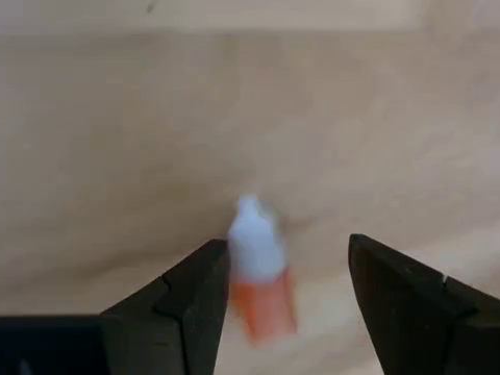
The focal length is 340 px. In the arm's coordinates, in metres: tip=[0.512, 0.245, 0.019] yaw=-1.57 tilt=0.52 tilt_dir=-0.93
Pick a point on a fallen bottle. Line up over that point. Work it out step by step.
Fallen bottle: pixel (258, 273)
Where the gripper would land: (275, 240)
Offset right in the picture ≈ -0.007 m
Offset up in the picture ≈ -0.011 m
Picture right, in the arm's axes = (cos(yaw), sin(yaw)) = (cos(-1.57), sin(-1.57)) = (0.001, -1.000)
Picture up, in the arm's axes = (-sin(yaw), cos(yaw)) = (1.000, 0.001)
Move = offset right × picture right + offset up × picture up = -0.007 × (0.001, -1.000) + (-0.011) × (1.000, 0.001) = (-0.011, 0.007) m
Goal = tip + move = (0.512, 0.245) + (-0.011, 0.007) = (0.501, 0.252) m
Distance to move = √((-0.011)² + 0.007²) = 0.013 m
Lined up before the move (within 0.02 m)? 0.013 < 0.02, so yes
